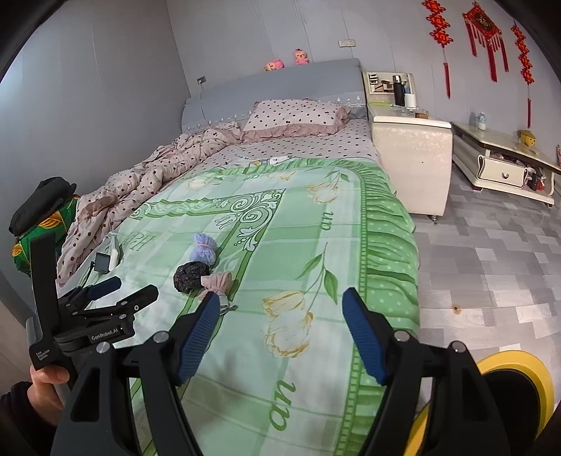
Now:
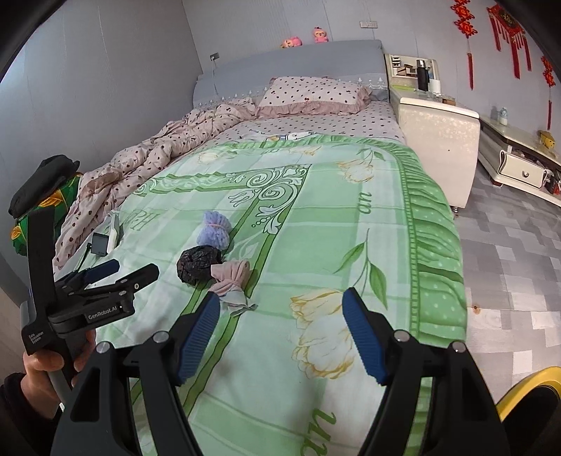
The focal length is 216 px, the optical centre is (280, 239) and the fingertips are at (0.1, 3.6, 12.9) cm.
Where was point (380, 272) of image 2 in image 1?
[333, 276]
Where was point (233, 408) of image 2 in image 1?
[218, 383]
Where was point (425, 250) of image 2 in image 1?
[374, 257]
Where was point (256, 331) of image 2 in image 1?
[236, 325]
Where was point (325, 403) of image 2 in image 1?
[287, 375]
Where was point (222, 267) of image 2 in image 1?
[210, 277]
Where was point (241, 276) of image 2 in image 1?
[224, 285]
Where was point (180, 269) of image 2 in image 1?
[176, 280]
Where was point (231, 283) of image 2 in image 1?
[217, 289]
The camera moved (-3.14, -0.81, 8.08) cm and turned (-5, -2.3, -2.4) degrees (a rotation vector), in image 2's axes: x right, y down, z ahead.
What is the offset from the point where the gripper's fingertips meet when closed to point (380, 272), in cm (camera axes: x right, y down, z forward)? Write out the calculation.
Same point in image 1: (333, 276)
Lens distortion: too large to triangulate
Depth ≈ 24.9 cm
Right of the camera ≈ 12.6 cm
Down from the camera ≈ 4.1 cm
Offset = (right, down, depth) − fingertips = (12.6, 4.1, 24.9) − (0.1, 3.6, 12.9) = (12.5, 0.5, 12.0) cm
If I closed now, would that point be between the fingertips? no
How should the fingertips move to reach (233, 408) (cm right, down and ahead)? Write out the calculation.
Same point in image 1: (218, 383)
Lens distortion: too large to triangulate
Depth ≈ 16.9 cm
Right of the camera ≈ -4.9 cm
Down from the camera ≈ 17.6 cm
Offset = (right, down, depth) − fingertips = (-4.9, 17.6, 16.9) − (0.1, 3.6, 12.9) = (-5.0, 14.0, 4.0) cm
If I closed now, would that point be between the fingertips? no
